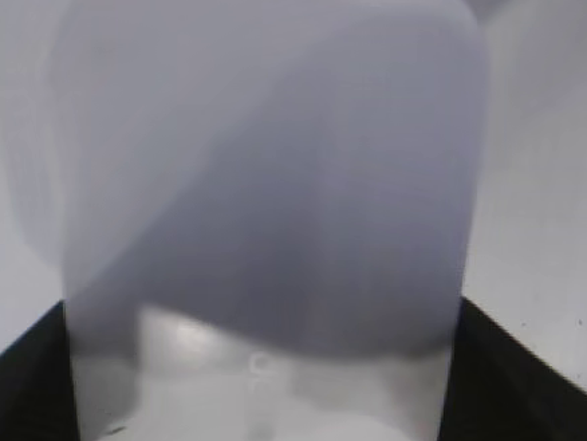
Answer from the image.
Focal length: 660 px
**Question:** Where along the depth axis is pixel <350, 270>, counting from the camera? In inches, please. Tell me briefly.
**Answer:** Along the camera's viewing axis, pixel <350, 270> is 4.0in out.

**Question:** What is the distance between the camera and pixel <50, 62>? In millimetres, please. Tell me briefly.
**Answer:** Looking through the camera, pixel <50, 62> is about 180mm away.

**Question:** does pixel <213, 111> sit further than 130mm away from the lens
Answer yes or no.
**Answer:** no

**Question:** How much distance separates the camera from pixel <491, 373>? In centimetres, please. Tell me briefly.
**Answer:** The z-distance from the camera to pixel <491, 373> is 9.3cm.

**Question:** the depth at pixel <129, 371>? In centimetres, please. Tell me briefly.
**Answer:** Seen from the camera, pixel <129, 371> lies at a depth of 10.5cm.

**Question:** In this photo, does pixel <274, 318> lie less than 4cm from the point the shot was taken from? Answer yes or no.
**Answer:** no

